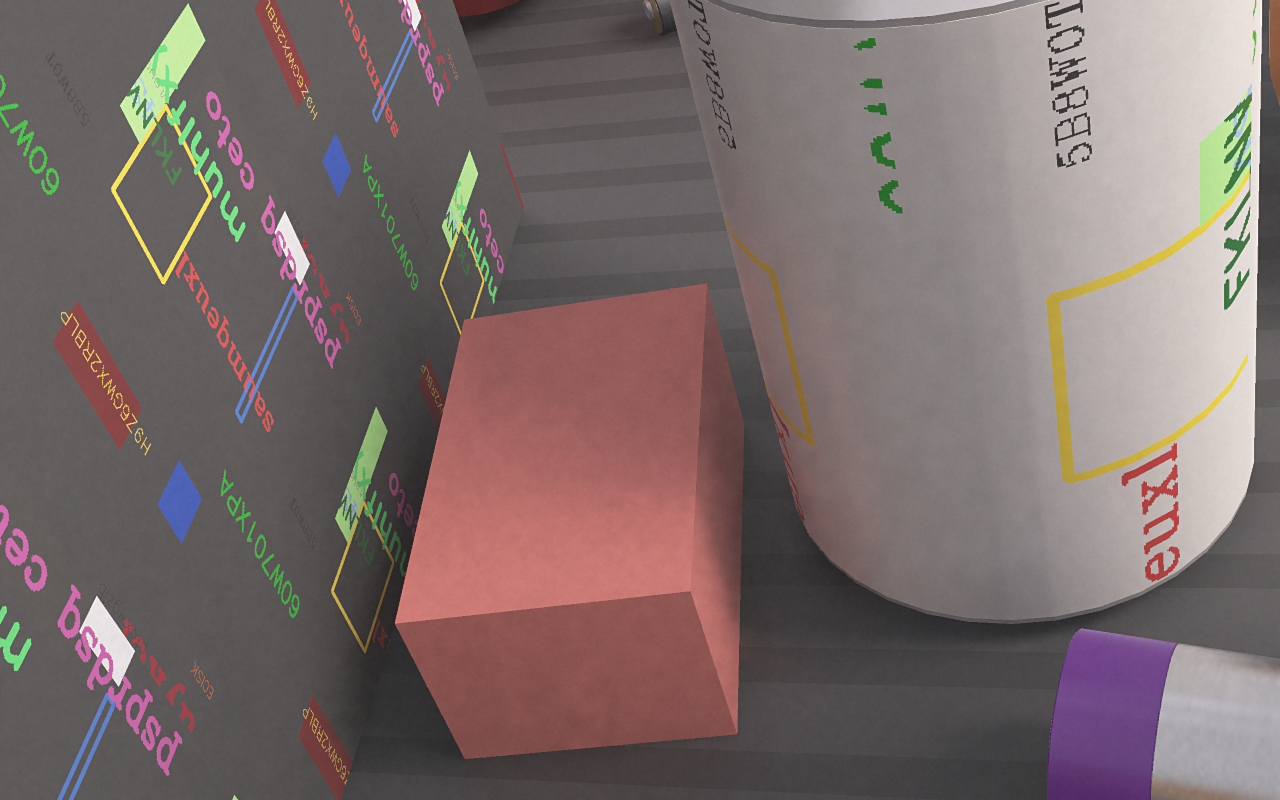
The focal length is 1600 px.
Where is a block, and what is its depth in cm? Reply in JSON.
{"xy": [583, 530], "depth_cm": 23.2}
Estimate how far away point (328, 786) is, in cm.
24.3
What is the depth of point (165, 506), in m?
0.206
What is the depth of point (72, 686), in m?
0.184
